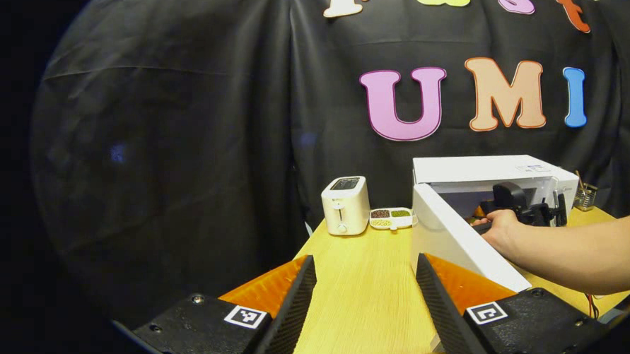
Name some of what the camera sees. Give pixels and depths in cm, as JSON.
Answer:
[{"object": "microwave", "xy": [489, 172], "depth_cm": 40.8}]

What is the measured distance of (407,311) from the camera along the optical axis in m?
0.352

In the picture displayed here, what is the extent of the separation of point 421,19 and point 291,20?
22.18 inches

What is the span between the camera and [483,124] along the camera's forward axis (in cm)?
62.1

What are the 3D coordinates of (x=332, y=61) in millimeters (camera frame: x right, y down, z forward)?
(51, -520, 795)

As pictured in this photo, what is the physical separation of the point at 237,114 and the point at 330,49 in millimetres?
489

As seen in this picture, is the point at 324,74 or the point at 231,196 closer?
the point at 231,196

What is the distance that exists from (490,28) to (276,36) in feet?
2.846

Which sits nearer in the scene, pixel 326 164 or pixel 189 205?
pixel 189 205

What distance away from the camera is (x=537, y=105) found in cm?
48.6

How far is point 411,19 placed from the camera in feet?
1.994

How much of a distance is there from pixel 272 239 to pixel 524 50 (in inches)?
50.84

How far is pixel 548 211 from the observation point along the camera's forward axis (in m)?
0.211

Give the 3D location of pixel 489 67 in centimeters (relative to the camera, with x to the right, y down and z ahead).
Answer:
(60.3, -44.3, 53.1)

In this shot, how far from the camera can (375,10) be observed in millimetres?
648

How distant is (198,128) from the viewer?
54.2cm

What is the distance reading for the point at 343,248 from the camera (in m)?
0.640

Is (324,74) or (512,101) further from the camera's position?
(324,74)
